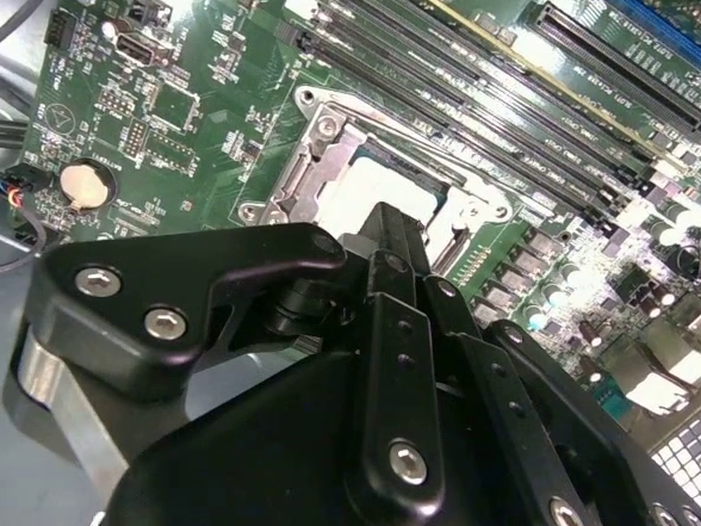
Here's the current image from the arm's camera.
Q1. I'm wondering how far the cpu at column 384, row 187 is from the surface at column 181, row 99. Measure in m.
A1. 0.089 metres.

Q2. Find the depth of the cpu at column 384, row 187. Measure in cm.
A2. 19.3 centimetres.

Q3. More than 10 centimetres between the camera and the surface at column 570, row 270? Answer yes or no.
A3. Yes.

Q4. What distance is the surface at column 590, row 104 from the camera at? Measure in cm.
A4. 18.0 centimetres.

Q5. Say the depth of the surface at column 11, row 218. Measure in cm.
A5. 21.5 centimetres.

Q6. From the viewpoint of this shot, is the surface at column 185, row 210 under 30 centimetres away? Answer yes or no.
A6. Yes.

